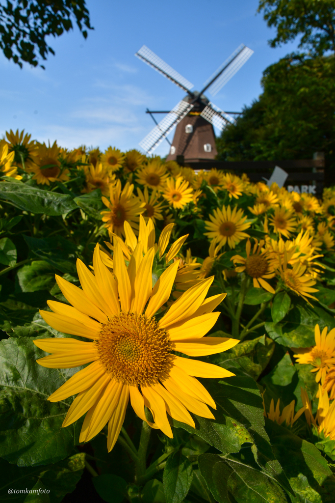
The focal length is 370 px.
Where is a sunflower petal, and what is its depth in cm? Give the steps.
Location: (117, 418)
Edge pixels: (108, 451), (127, 385)
Span in pixels = √((127 − 108)² + (451 − 385)²) = 69 px
Physical span ≈ 5.0 cm
Depth = focal length × physical span / span in pixels = 370 × 5.0 / 69 = 26.8 cm
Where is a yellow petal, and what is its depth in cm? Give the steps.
Location: (106, 282)
Edge pixels: (95, 246), (117, 314)
Span in pixels = √((117 − 95)² + (314 − 246)²) = 71 px
Physical span ≈ 5.4 cm
Depth = focal length × physical span / span in pixels = 370 × 5.4 / 71 = 28.1 cm
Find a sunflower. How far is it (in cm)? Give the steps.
Location: (132, 346)
Edge pixels: (58, 276), (213, 418)
Span in pixels = √((213 − 58)² + (418 − 276)²) = 210 px
Physical span ≈ 16.1 cm
Depth = focal length × physical span / span in pixels = 370 × 16.1 / 210 = 28.4 cm
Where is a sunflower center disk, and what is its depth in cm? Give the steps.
Location: (133, 349)
Edge pixels: (104, 325), (163, 372)
Span in pixels = √((163 − 104)² + (372 − 325)²) = 75 px
Physical span ≈ 5.8 cm
Depth = focal length × physical span / span in pixels = 370 × 5.8 / 75 = 28.6 cm
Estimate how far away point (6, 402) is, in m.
0.33
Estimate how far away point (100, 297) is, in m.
0.29
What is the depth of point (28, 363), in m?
0.36
